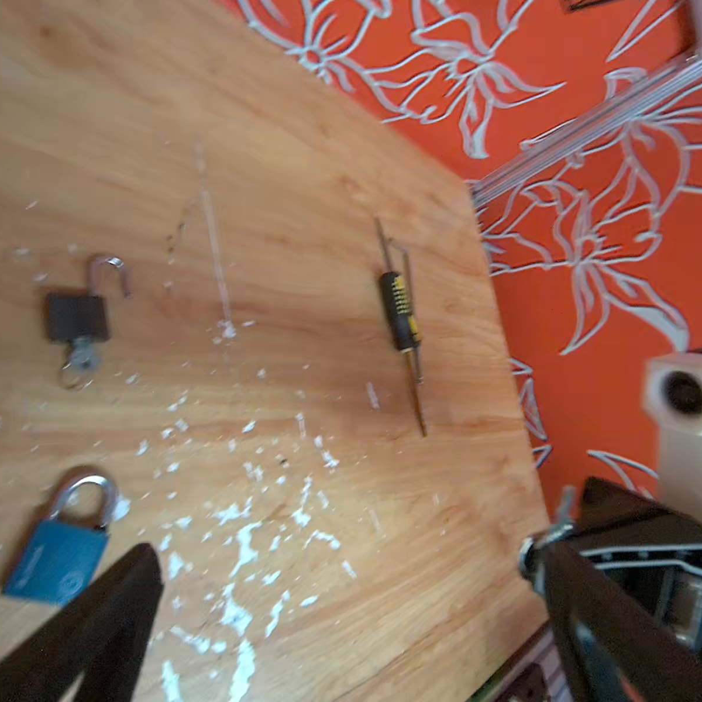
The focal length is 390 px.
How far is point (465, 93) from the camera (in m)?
0.636
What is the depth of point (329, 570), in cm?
33.6
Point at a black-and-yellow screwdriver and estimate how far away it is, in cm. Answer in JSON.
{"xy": [392, 284], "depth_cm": 47.9}
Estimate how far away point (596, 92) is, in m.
0.670
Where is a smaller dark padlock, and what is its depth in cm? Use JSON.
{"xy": [76, 313], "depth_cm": 25.0}
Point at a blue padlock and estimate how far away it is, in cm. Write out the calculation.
Position in the image: (60, 559)
Edge pixels: (38, 524), (100, 558)
Size in pixels = √((100 - 38)² + (558 - 524)²) = 71 px
True size ≈ 3.7 cm
Distance from the camera = focal length × true size / size in pixels = 390 × 3.7 / 71 = 20.3 cm
